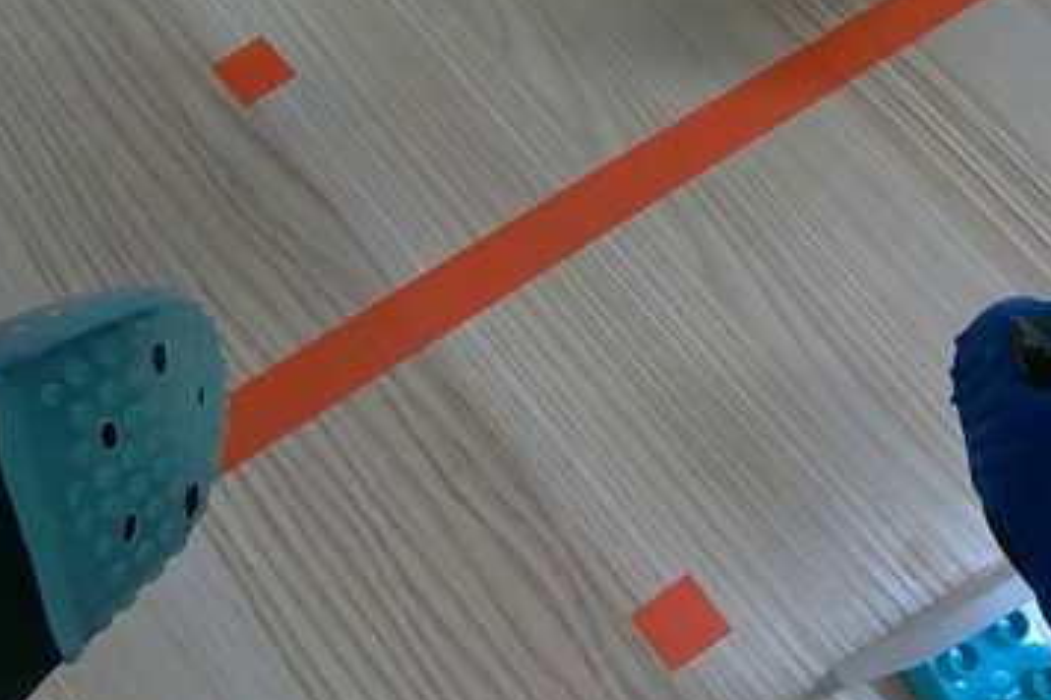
### Moving rightward in the image from the teal brick seen at (990, 686), is the gripper heading away from or toward the small red square seen at (674, 624)?
Away from

### Reading the picture like a line of English text, which of the teal brick seen at (990, 686) or the small red square seen at (674, 624) would you reach first?
The small red square

